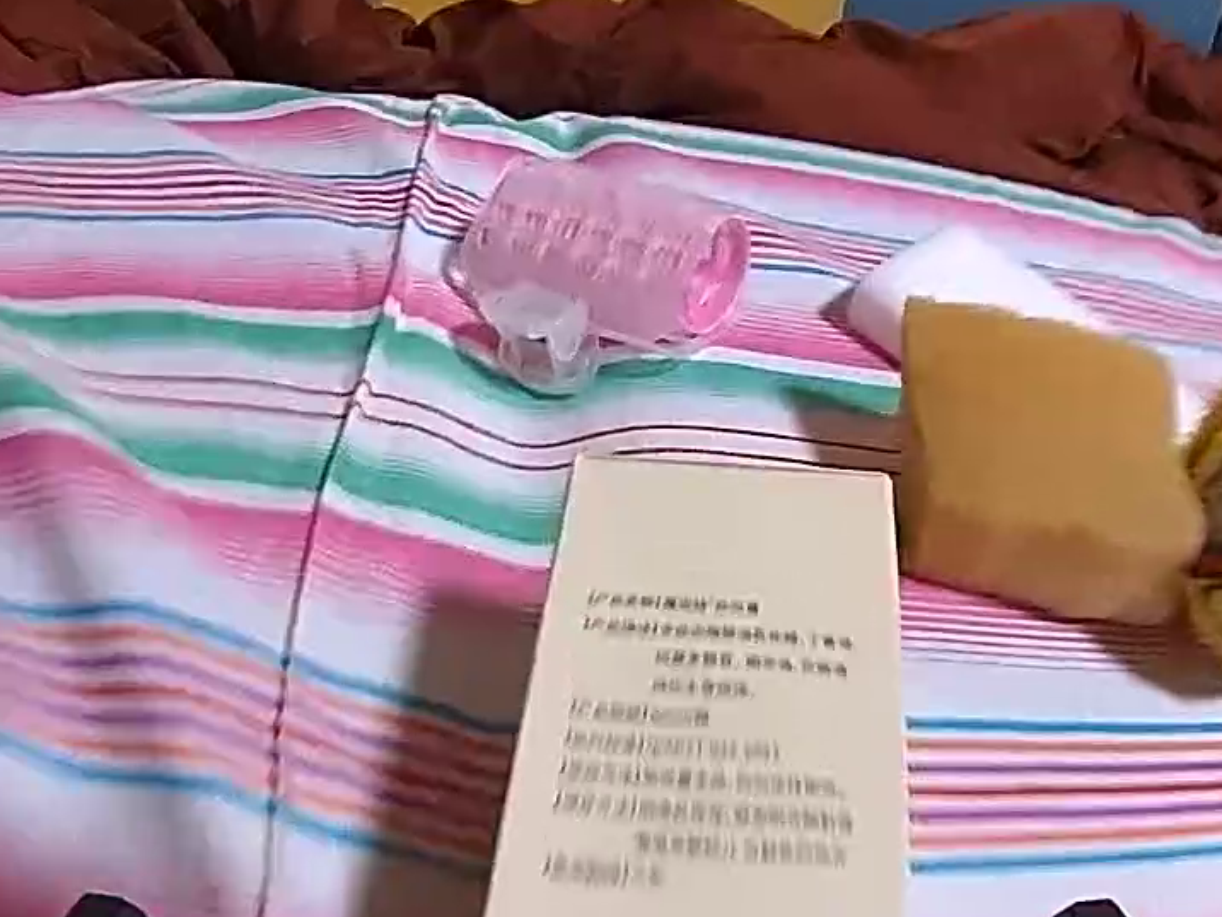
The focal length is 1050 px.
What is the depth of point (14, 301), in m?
0.242
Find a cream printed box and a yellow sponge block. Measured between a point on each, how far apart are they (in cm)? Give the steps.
Cream printed box: at (702, 786), depth ≈ 12.5 cm
Yellow sponge block: at (1045, 460), depth ≈ 20.2 cm
Offset in the image plane ≈ 9.5 cm
Depth offset = 20.2 - 12.5 = 7.7 cm
Total distance = sqrt(offset in the image plane^2 + depth offset^2) = sqrt(9.5^2 + 7.7^2) = 12.2 cm
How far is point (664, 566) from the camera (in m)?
0.146
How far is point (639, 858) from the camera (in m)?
0.119
